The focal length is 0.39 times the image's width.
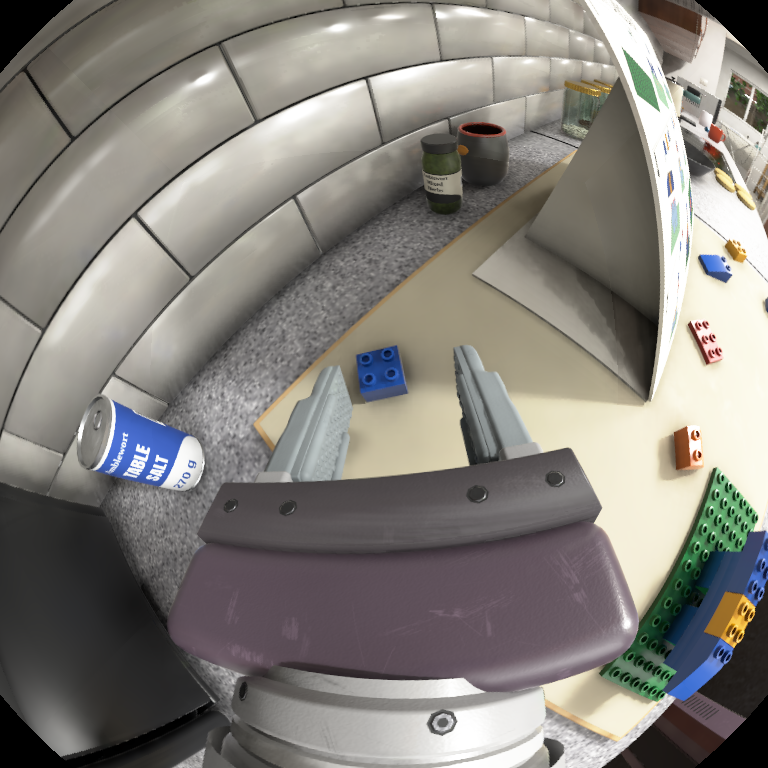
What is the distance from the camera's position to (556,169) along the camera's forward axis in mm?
311

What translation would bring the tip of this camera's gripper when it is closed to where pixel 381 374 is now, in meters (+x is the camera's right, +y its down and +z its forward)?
(-0.010, -0.004, 0.056)

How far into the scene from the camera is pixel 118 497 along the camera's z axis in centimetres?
25.0

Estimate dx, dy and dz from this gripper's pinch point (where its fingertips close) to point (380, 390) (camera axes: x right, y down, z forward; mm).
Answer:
(-11, 7, 54)

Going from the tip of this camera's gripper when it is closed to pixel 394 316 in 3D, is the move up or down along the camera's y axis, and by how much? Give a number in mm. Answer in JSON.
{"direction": "up", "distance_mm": 55}

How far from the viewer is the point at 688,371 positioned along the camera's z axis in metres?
0.171

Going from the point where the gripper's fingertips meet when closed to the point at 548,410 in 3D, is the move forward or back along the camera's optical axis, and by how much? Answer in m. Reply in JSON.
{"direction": "forward", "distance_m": 0.040}

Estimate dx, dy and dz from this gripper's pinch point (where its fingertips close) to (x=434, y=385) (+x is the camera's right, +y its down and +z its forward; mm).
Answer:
(29, 3, 65)

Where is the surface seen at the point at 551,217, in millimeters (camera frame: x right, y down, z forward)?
(154, -153, 213)

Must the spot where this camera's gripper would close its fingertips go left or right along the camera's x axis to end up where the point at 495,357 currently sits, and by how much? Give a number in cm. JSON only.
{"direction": "right", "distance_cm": 7.7}

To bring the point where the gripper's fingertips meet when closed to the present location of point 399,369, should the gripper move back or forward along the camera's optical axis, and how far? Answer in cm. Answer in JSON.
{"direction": "forward", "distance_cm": 5.4}

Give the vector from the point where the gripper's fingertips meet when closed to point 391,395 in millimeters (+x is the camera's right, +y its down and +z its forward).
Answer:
(-3, 11, 65)

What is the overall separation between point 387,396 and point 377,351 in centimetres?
3.4

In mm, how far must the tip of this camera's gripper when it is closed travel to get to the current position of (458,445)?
76

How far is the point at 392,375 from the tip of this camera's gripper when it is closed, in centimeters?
5.3

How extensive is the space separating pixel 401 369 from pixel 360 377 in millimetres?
30

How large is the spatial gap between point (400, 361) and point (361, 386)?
3.3cm

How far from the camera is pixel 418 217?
0.319 metres

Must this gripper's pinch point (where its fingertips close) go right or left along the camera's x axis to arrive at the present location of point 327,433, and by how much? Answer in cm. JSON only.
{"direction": "left", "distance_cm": 3.1}

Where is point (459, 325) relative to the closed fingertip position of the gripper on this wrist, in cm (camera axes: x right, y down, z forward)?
(5.3, -4.5, 8.1)
